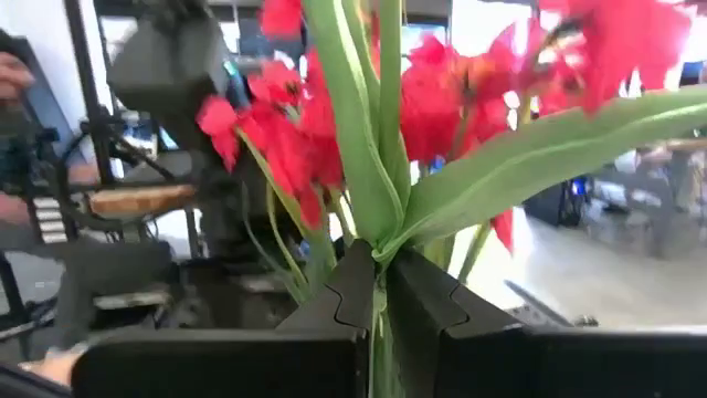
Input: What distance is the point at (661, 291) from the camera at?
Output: The point at (661, 291) has a depth from the camera of 2.11m.
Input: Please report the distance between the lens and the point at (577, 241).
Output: The camera is separated from the point at (577, 241) by 2.79m.
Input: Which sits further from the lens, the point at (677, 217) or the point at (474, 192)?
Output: Given the point at (474, 192) and the point at (677, 217), the farther one from the lens is the point at (677, 217).
